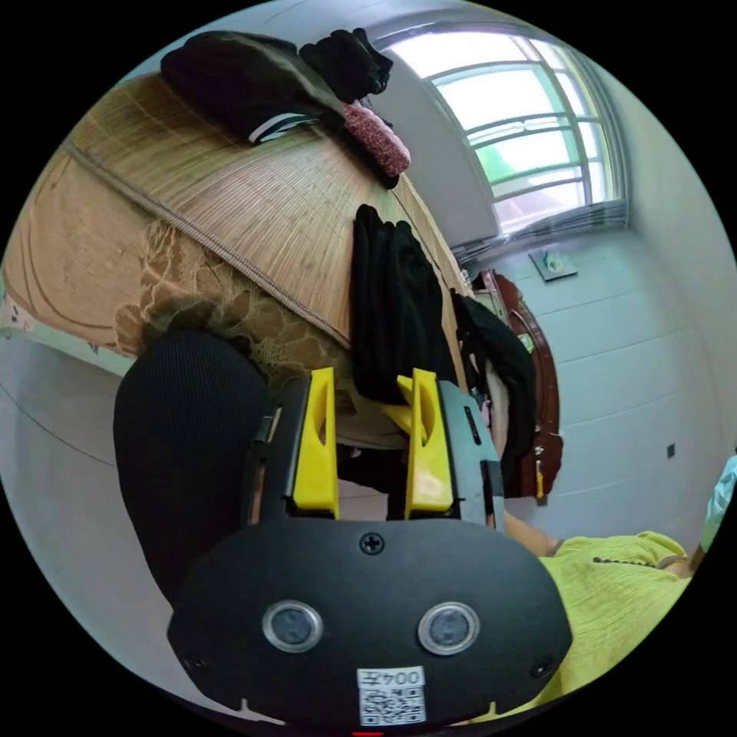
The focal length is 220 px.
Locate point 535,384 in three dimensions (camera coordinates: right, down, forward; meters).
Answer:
(1.019, 0.052, 1.114)

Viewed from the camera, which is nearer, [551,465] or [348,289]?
[348,289]

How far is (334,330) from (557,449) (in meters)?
2.18

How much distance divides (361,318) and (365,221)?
0.832 ft

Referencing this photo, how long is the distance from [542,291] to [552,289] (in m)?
0.14

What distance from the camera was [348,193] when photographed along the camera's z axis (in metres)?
0.41

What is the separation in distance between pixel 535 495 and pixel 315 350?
6.923 feet

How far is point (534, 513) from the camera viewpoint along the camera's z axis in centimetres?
138.5

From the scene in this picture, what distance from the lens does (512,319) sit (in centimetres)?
210.8

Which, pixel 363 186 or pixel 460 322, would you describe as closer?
pixel 363 186

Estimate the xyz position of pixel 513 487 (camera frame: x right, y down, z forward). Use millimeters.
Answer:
(1222, 958, 1474)

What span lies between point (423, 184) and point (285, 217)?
8.727ft

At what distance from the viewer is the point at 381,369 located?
298 mm

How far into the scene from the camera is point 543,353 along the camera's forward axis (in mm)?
1765

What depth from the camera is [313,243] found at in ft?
0.91

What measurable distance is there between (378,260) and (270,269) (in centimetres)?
21.3

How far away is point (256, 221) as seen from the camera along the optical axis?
0.19 metres

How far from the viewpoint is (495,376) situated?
1.11 meters

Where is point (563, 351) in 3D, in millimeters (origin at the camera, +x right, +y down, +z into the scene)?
(2021, -257, 1722)

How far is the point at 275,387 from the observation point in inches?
10.45

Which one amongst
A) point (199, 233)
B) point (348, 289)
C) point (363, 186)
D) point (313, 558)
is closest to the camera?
point (313, 558)

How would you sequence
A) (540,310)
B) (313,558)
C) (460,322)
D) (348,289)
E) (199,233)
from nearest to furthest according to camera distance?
(313,558) < (199,233) < (348,289) < (460,322) < (540,310)

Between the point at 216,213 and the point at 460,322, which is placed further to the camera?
the point at 460,322
